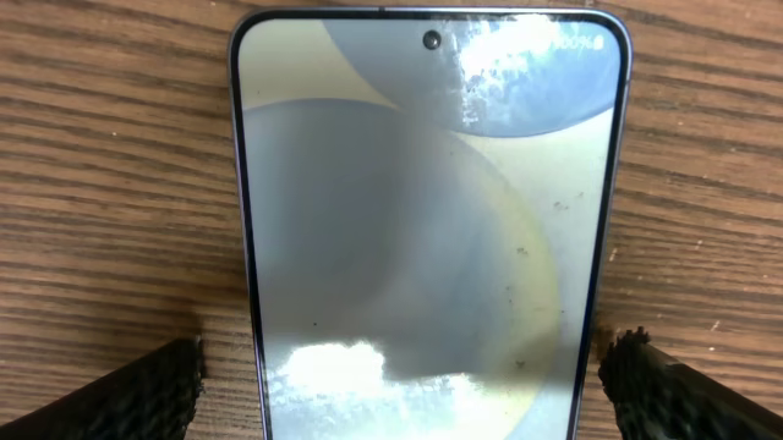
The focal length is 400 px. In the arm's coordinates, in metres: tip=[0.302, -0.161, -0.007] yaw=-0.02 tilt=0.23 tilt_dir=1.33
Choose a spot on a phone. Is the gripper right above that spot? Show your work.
Phone: pixel (427, 208)
Spot straight below the gripper: (388, 355)
Gap right in the image ≈ 0.008 m
Gap up in the image ≈ 0.037 m
Image right, in the arm's axes = (cos(yaw), sin(yaw)) = (cos(-0.02), sin(-0.02)) = (1.000, -0.020)
Image up, in the arm's axes = (-sin(yaw), cos(yaw)) = (0.020, 1.000)
Move = gap right · image right + gap up · image up = 0.008 · (1.000, -0.020) + 0.037 · (0.020, 1.000) = (0.009, 0.037) m
New position = tip + move = (0.302, -0.161) + (0.009, 0.037) = (0.311, -0.124) m
Distance to move = √(0.009² + 0.037²) = 0.038 m
Lined up (within 0.02 m)? 0.038 ≥ 0.02, so no
